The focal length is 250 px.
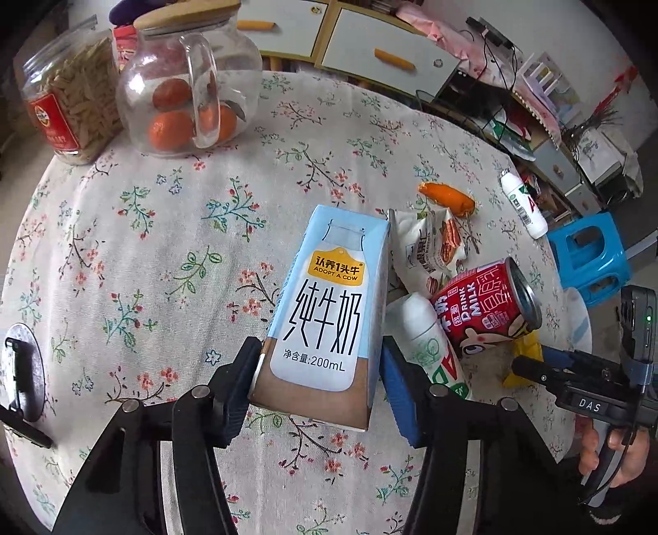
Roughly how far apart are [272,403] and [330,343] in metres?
0.032

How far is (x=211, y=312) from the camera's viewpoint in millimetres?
134

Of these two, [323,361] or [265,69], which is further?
[265,69]

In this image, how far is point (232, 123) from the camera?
16.8cm

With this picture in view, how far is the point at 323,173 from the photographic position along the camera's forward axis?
0.190 m

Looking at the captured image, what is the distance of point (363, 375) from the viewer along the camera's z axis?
0.090 m

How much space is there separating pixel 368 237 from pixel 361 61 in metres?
0.654

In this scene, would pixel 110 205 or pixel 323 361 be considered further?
pixel 110 205

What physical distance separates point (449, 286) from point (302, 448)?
0.445 ft

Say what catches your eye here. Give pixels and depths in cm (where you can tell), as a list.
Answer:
- blue stool [588,251]
- light blue milk carton [329,313]: 10.2 cm

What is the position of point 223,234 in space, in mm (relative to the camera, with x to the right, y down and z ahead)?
(-63, -27, 151)

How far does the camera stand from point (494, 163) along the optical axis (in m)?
0.311

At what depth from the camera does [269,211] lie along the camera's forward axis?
16.5cm

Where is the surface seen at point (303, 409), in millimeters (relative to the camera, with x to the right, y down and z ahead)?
(-6, 48, 82)

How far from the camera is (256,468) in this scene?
0.358 feet

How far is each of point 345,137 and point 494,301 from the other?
19.0 centimetres

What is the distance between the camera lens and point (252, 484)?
0.105 m

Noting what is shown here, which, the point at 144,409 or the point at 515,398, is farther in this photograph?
the point at 515,398
